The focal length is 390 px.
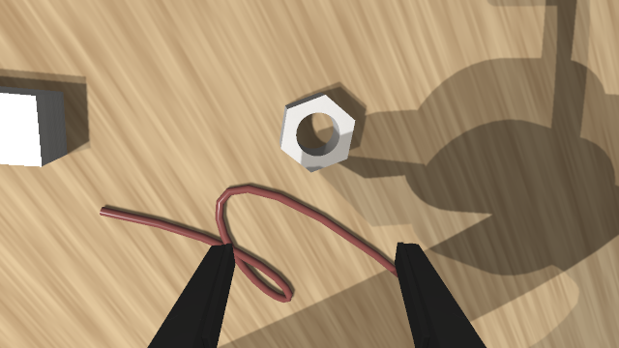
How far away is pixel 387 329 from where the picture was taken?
0.28 metres

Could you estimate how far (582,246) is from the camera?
0.28 metres

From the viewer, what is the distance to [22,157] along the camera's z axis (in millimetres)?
194

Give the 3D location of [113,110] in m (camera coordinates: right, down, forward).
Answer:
(-0.111, -0.036, 0.218)

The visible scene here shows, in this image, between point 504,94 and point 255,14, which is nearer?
point 255,14

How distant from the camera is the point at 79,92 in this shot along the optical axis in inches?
8.41

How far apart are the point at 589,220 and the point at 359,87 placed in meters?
0.20

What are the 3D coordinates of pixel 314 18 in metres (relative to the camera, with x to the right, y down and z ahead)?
(0.003, -0.087, 0.217)

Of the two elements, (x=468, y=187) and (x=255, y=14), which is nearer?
(x=255, y=14)

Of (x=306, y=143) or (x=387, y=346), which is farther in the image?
(x=387, y=346)

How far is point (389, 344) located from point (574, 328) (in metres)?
0.15

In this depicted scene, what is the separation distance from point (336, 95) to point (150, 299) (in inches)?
7.01

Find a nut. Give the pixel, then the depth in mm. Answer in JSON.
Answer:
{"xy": [332, 147], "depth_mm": 223}

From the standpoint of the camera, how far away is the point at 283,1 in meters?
0.21

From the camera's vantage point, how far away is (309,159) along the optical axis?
8.60 inches

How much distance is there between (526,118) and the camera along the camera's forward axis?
0.25 m

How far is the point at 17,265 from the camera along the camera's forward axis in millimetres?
237

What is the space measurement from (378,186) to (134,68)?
0.16 meters
